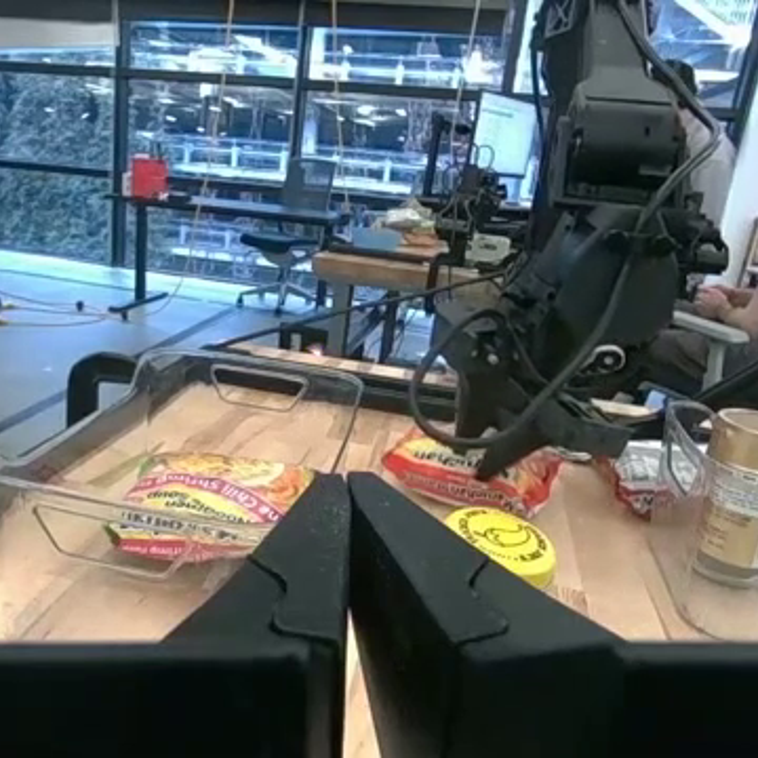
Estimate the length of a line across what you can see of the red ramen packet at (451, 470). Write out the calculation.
True size ≈ 13.6 cm
Opposite edges: (384, 461), (551, 485)
Size in the image = √((551 − 384)² + (485 − 461)²) = 169 px
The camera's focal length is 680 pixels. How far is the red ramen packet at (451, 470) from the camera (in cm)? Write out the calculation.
Depth = focal length × true size / size in the image = 680 × 13.6 / 169 = 54.7 cm
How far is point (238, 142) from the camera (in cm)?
464.9
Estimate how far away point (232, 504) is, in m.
0.437
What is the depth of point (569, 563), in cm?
49.0
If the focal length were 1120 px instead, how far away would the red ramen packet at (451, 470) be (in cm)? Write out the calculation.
Depth = focal length × true size / size in the image = 1120 × 13.6 / 169 = 90.1 cm
